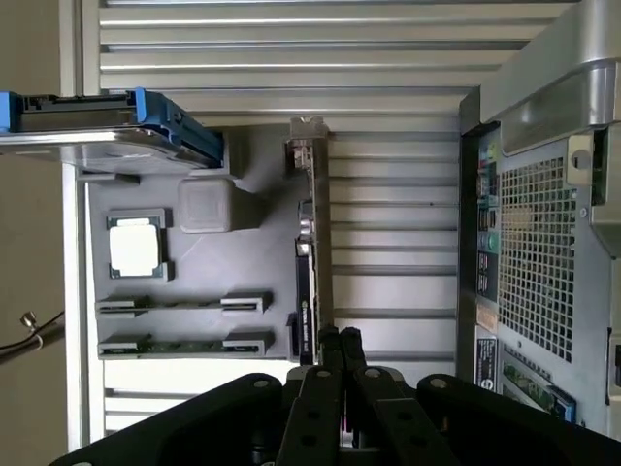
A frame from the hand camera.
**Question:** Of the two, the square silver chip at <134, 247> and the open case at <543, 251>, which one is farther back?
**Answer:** square silver chip

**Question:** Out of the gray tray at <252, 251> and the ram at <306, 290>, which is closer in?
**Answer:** ram

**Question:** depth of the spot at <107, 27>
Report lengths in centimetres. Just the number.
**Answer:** 34.7

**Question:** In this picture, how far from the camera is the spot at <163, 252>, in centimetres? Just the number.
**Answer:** 34.0

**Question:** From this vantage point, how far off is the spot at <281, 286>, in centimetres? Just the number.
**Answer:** 33.6

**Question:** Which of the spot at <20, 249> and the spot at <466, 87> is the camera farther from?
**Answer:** spot at <20, 249>

